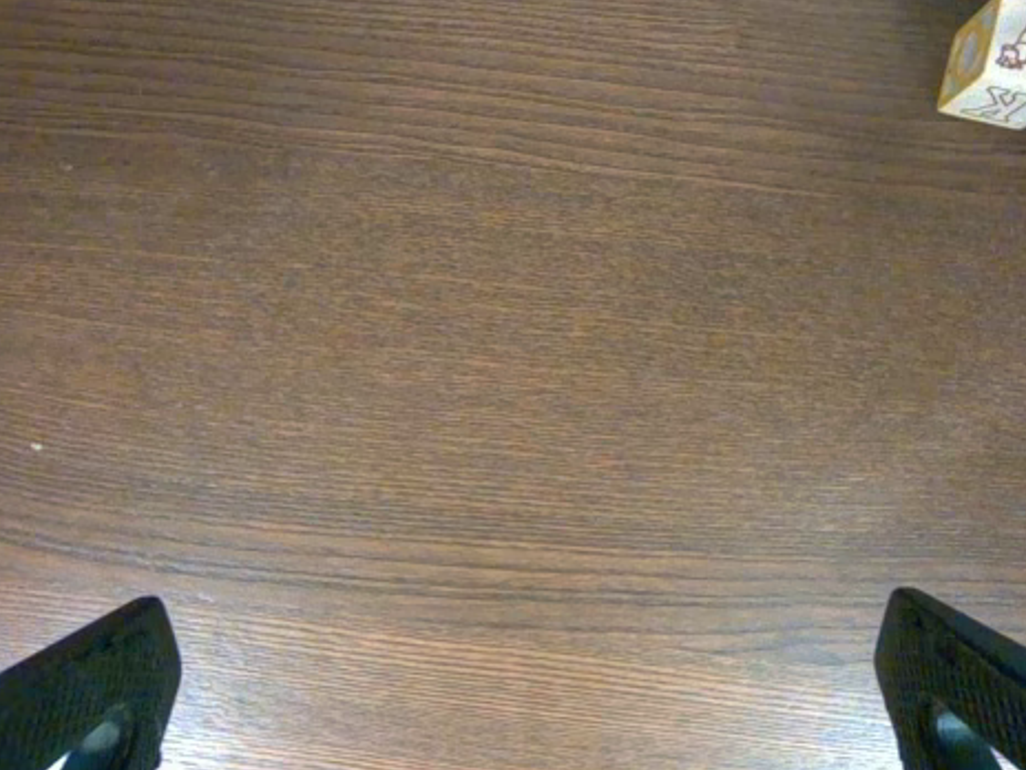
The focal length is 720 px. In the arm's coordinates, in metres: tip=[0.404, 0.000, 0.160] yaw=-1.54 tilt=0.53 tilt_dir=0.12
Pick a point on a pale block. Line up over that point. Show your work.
Pale block: at (1013, 71)
Spot straight below the gripper: (555, 504)
Error right in the picture ≈ 0.149 m
Error up in the picture ≈ 0.143 m
Picture right, in the arm's axes = (cos(yaw), sin(yaw)) = (cos(-1.54), sin(-1.54)) = (0.031, -1.000)
Picture up, in the arm's axes = (-sin(yaw), cos(yaw)) = (1.000, 0.031)
Move = error right × picture right + error up × picture up = 0.149 × (0.031, -1.000) + 0.143 × (1.000, 0.031) = (0.148, -0.145) m
Goal = tip + move = (0.404, 0.000) + (0.148, -0.145) = (0.552, -0.145) m
Distance to move = √(0.148² + (-0.145)²) = 0.207 m
Lined up to begin with (within 0.02 m)? 0.207 ≥ 0.02, so no
